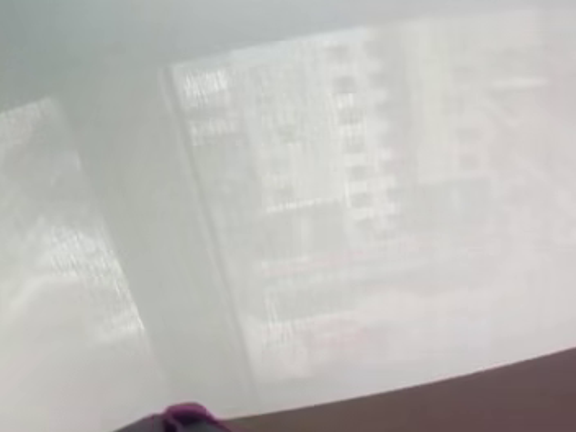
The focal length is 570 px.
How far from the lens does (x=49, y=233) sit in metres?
0.41

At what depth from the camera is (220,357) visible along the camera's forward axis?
49.0 centimetres

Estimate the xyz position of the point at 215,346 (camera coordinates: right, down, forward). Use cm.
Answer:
(-6.3, 11.4, 48.4)

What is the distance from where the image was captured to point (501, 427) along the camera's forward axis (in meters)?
0.23

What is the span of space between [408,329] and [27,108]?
0.37 meters

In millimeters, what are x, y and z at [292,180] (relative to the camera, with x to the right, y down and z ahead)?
(4, -27, 430)

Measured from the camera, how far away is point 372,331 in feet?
1.63

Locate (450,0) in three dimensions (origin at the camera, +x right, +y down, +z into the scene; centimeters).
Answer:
(12.4, -15.7, 38.2)

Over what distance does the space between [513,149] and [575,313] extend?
7.56 inches

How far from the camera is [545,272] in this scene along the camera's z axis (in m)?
0.49

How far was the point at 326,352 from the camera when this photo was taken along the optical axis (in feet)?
1.64

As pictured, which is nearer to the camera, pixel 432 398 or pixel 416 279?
pixel 432 398

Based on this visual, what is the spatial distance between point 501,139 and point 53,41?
0.34 m

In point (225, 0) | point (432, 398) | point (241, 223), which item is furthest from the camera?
point (241, 223)

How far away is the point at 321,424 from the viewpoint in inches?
10.13

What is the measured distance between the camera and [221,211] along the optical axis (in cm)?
43.2

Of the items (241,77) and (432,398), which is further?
(241,77)

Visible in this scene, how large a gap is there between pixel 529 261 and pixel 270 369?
0.847ft

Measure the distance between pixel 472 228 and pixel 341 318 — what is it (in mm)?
138

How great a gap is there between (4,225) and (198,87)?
18.8 centimetres

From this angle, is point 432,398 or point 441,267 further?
point 441,267

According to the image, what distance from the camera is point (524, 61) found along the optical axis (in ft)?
1.34

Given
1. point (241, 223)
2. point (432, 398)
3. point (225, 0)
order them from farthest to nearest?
point (241, 223), point (225, 0), point (432, 398)
